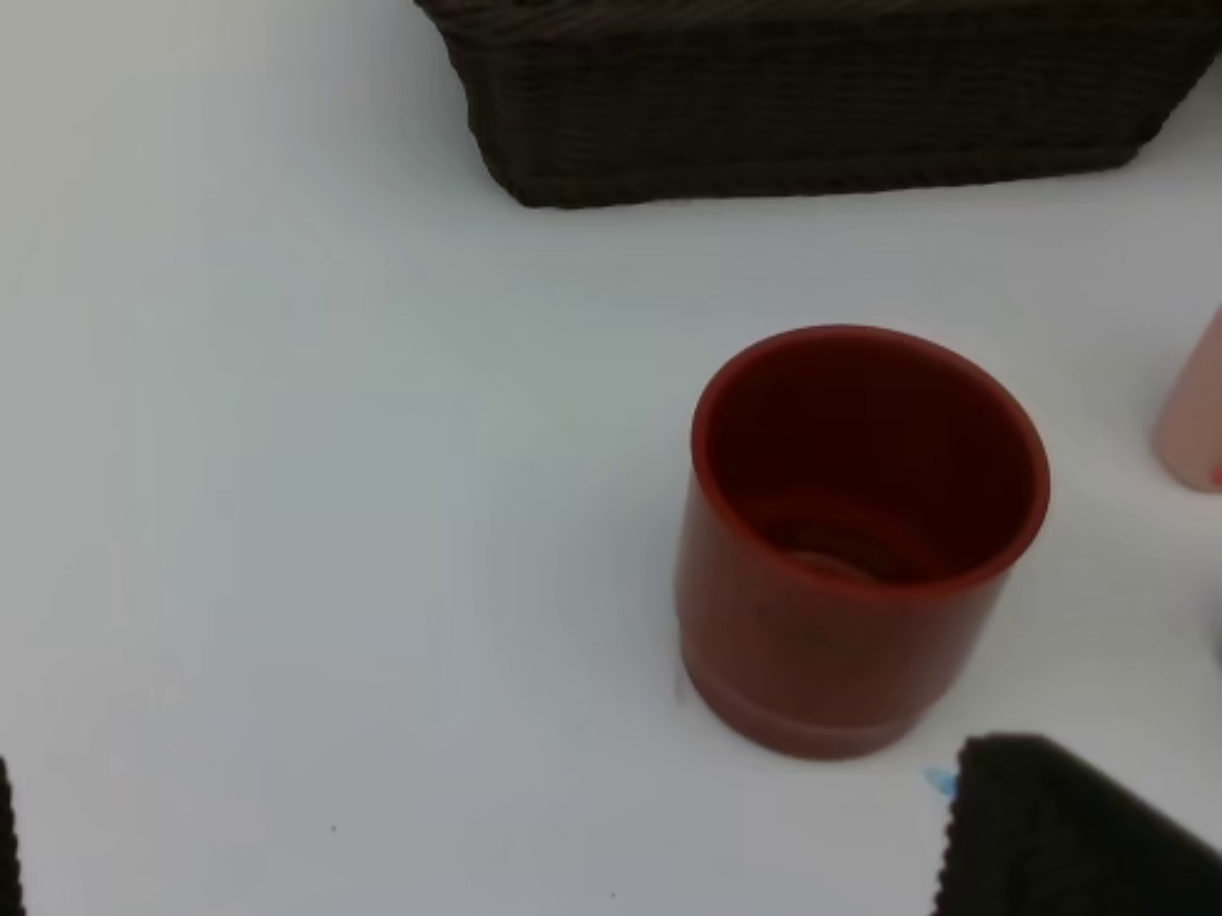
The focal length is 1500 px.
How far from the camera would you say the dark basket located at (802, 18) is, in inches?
About 18.8in.
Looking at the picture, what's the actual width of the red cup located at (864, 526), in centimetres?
About 7.9cm.
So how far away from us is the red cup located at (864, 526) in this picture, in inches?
About 17.4in.
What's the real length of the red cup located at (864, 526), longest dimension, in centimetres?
About 11.6cm.
